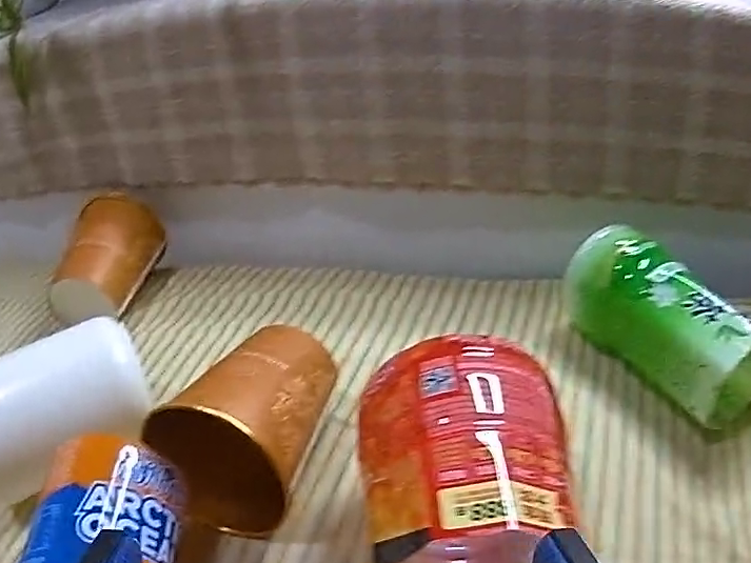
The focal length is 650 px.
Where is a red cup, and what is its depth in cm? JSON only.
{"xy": [461, 478], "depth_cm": 20.1}
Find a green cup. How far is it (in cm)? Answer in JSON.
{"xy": [667, 324], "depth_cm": 29.1}
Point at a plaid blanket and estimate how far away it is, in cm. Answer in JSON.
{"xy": [436, 87], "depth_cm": 35.7}
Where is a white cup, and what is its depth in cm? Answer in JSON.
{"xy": [45, 393], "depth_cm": 28.8}
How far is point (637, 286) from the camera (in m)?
0.308
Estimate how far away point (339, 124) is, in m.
0.389
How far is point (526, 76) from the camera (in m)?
0.337
